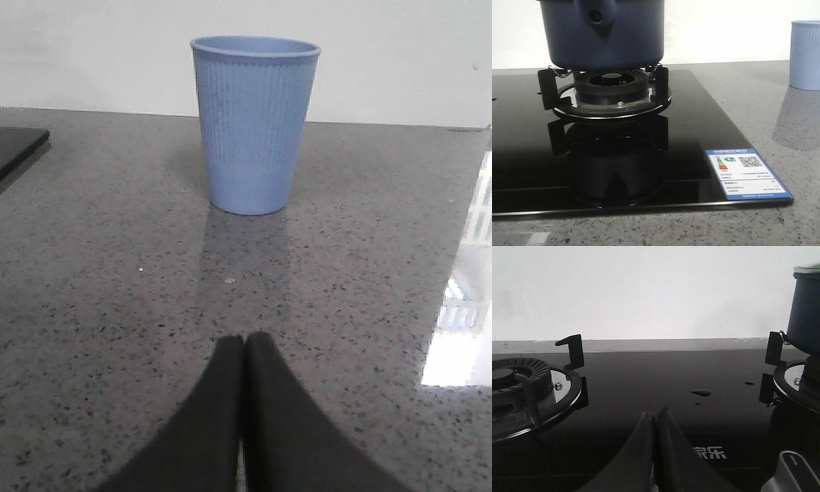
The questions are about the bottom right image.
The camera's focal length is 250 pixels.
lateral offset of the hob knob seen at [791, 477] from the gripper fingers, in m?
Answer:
0.091 to the right
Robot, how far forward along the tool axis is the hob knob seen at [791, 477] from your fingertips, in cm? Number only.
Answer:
3.2
